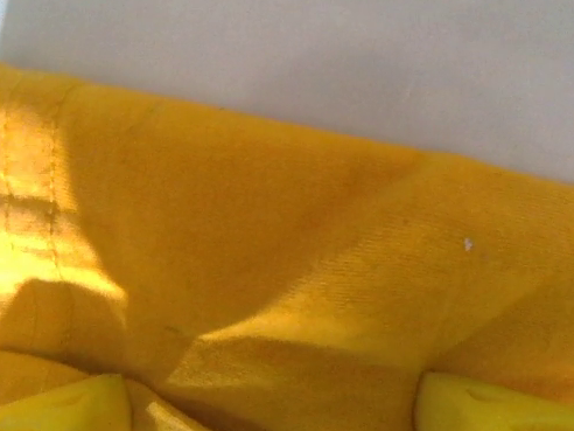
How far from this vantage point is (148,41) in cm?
8.3

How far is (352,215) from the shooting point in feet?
0.271

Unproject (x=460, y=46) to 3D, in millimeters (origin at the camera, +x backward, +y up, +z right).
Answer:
(-80, 29, 29)

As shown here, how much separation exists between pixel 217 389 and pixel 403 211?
0.050m

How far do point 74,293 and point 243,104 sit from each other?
0.164 ft

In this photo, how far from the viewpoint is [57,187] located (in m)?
0.083

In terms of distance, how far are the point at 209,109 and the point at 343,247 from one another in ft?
0.114

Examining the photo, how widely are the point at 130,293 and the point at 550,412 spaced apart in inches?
2.96

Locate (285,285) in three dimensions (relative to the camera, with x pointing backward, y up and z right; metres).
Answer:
(-0.085, -0.013, 0.000)

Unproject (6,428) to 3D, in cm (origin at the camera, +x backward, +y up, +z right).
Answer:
(-6.9, -3.4, -4.4)

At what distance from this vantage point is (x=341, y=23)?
8.0 centimetres

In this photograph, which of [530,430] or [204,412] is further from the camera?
[204,412]

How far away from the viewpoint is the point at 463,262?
82 millimetres

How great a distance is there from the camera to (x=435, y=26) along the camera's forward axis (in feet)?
0.261

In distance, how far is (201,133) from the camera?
3.27 inches

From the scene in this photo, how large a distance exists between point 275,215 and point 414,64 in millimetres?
36

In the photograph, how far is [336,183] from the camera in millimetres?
84

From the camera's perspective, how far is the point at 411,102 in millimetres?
82
